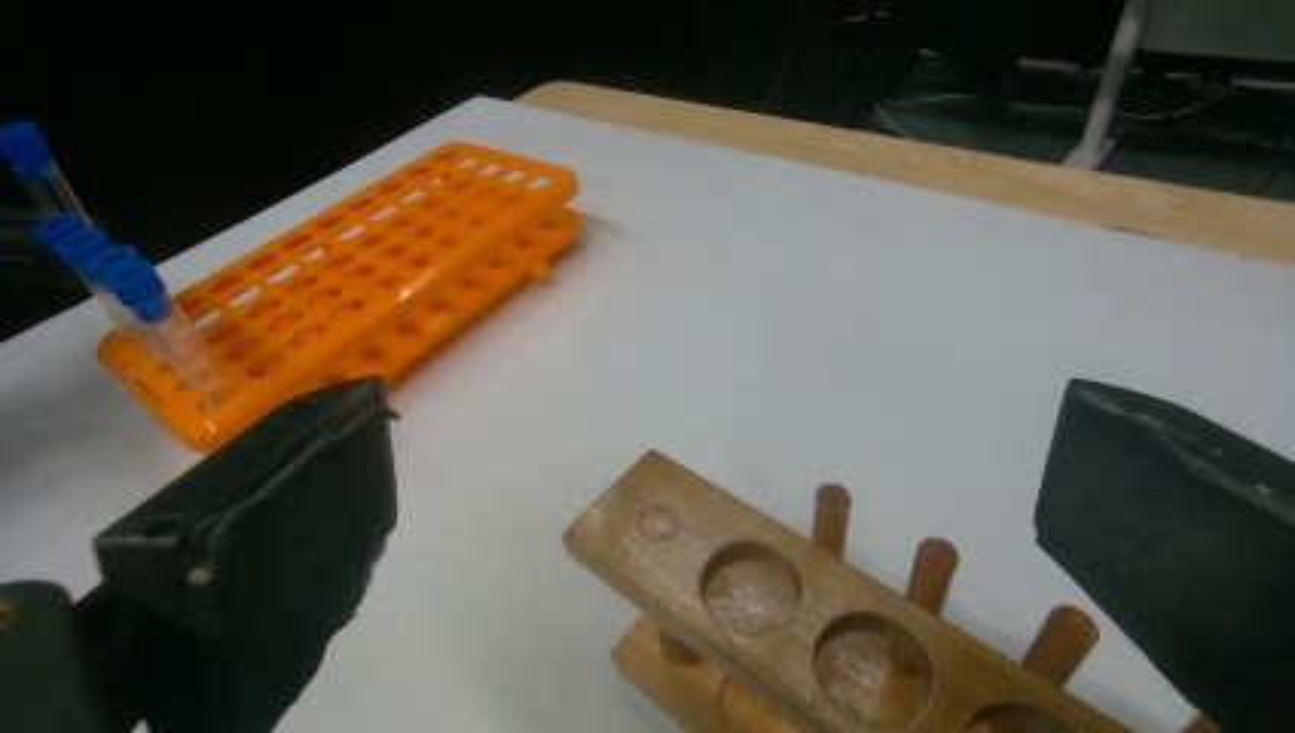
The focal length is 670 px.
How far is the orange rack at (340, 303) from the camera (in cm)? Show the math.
Physical size ≈ 23.9 cm
Opposite edges: (150, 411), (572, 177)
Size in the image = √((572 − 150)² + (411 − 177)²) = 483 px
Depth = focal length × physical size ÷ size in the image = 670 × 23.9 ÷ 483 = 33.2 cm
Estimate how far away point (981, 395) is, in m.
0.288
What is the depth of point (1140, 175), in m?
1.475
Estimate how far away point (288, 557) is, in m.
0.065
